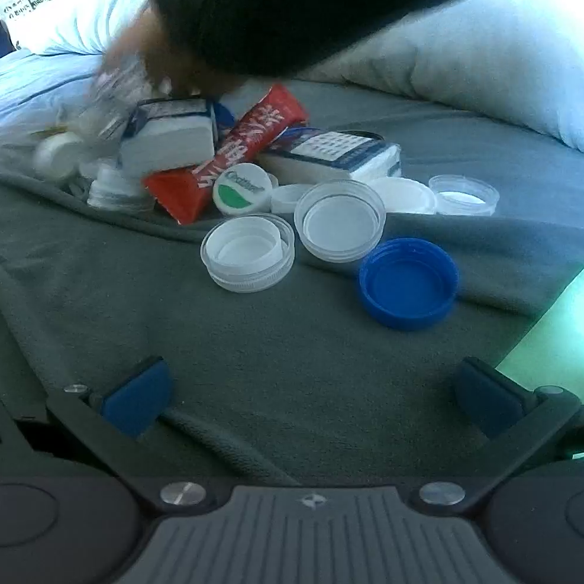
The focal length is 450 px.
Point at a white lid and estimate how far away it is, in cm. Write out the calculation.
Location: (341, 217)
Edge pixels: (294, 221), (384, 221)
Span in pixels = 384 − 294 = 90 px
True span ≈ 3.9 cm
Depth = focal length × true span ÷ span in pixels = 450 × 3.9 ÷ 90 = 19.5 cm
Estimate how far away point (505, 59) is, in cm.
34.6
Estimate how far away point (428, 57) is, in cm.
38.7
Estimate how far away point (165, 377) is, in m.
0.133
